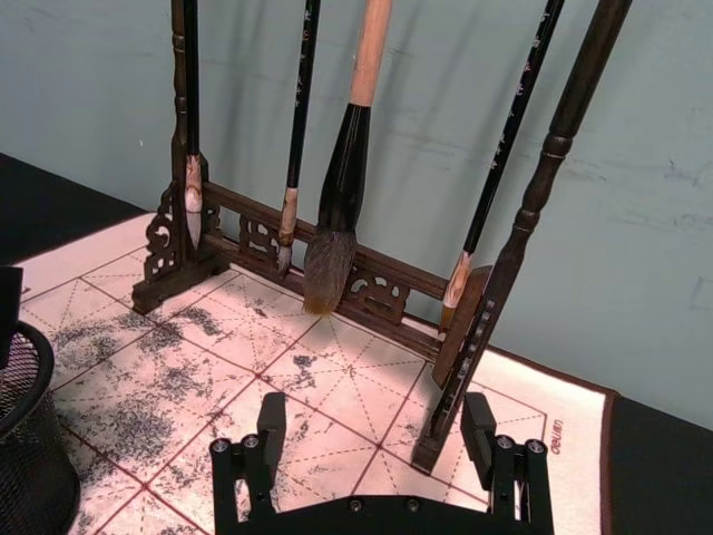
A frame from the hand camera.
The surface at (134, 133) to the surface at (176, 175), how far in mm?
About 188 mm.
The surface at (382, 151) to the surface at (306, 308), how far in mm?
About 157 mm.
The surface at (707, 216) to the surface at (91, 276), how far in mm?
About 486 mm.
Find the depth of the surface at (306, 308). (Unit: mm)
Its depth is about 301 mm.
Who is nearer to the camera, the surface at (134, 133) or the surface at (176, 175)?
The surface at (176, 175) is nearer the lens.
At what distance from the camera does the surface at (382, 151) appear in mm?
Approximately 373 mm.
